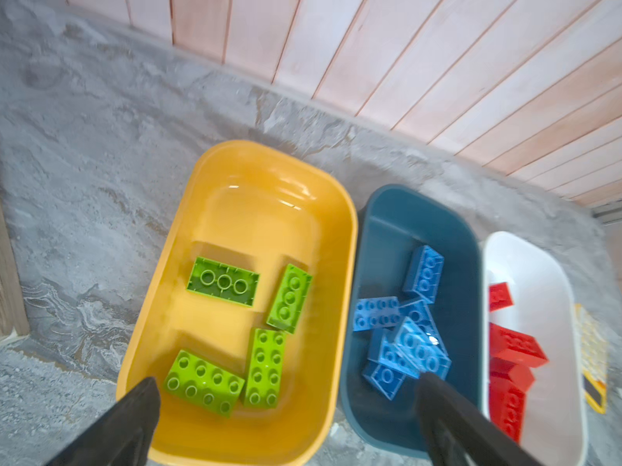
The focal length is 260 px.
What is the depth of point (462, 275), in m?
0.32
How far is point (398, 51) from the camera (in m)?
0.33
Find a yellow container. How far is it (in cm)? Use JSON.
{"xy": [265, 214], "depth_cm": 30.3}
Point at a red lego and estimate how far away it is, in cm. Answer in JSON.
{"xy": [514, 346], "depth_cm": 31.8}
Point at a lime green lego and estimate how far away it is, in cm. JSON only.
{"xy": [198, 381], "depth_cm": 22.7}
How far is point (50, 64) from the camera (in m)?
0.27
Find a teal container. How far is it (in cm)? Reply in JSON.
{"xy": [405, 220], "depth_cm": 34.5}
